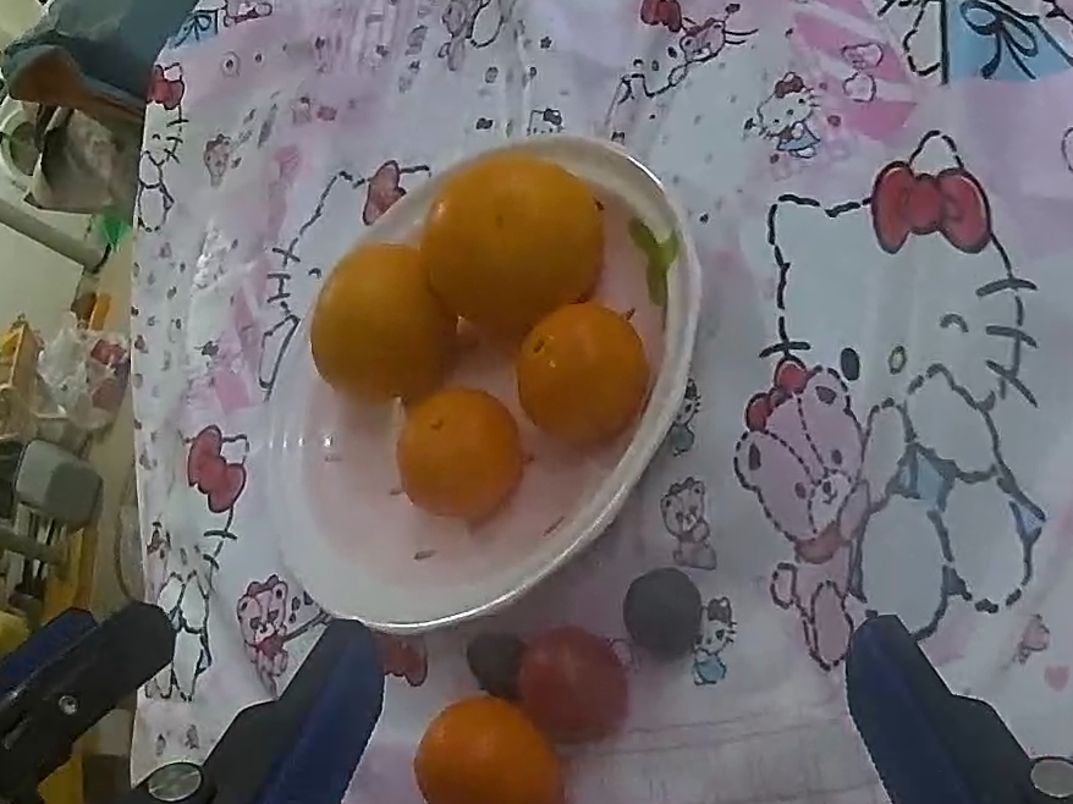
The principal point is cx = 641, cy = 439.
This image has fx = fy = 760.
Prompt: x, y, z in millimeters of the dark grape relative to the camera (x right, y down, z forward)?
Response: (13, 51, 211)

